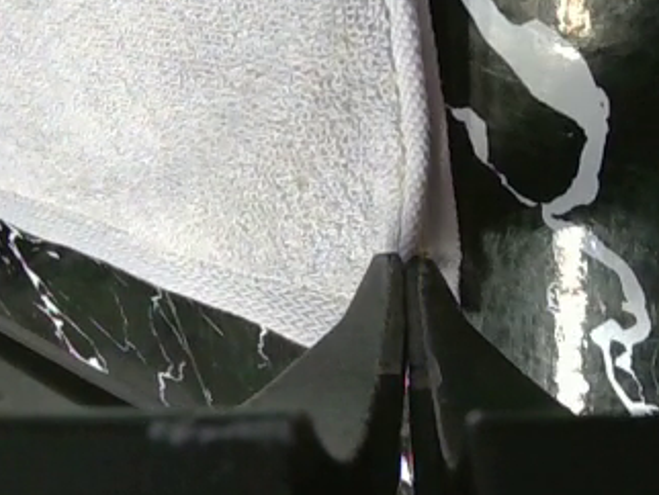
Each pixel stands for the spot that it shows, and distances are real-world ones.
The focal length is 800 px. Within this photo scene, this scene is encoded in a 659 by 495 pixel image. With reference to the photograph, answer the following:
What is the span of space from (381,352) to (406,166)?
5.0 cm

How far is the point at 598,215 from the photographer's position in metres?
0.129

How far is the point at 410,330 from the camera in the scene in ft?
0.366

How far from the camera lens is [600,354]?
5.89 inches

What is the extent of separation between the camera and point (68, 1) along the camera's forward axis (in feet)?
0.573

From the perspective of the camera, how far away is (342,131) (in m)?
0.147

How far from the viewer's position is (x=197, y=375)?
0.900ft

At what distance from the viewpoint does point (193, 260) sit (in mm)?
207

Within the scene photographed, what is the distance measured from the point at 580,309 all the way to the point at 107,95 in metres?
0.115

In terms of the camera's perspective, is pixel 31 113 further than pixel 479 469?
Yes

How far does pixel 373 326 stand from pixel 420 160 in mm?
40

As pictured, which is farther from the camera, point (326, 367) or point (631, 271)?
point (631, 271)

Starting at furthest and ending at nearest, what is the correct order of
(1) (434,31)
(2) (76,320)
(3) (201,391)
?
(2) (76,320) > (3) (201,391) > (1) (434,31)

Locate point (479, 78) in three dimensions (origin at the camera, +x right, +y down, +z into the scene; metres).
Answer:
(0.024, -0.027, 0.126)

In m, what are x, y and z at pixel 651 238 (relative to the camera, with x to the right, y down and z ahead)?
(0.052, -0.001, 0.125)

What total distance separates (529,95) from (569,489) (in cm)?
9.8

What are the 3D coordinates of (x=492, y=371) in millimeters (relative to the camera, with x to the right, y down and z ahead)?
(19, 14, 92)

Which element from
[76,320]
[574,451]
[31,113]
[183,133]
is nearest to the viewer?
[574,451]

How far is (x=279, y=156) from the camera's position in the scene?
16.2cm

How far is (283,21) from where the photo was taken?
14.0 centimetres

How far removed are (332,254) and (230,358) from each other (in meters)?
0.092

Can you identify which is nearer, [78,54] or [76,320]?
[78,54]

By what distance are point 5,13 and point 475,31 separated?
0.410ft
